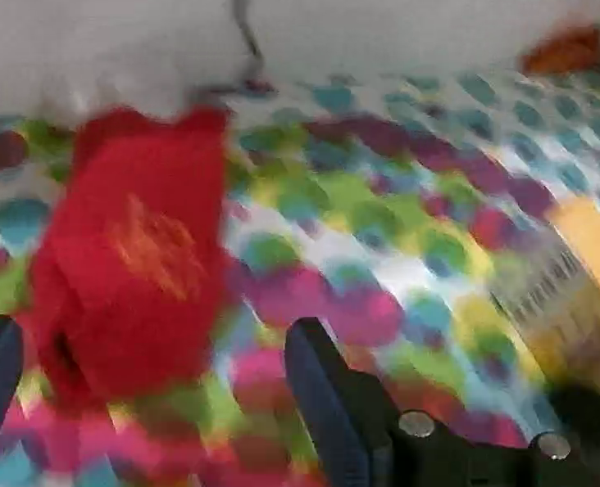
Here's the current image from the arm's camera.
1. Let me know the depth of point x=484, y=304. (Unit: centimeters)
20.4 centimeters.
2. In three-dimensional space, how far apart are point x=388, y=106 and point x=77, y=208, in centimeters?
18.4 centimeters.
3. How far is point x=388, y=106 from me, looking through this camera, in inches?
10.4 inches.
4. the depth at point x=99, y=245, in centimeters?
12.8 centimeters.
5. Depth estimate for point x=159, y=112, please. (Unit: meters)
0.200 meters.
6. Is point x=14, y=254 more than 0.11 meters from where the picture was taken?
Yes.
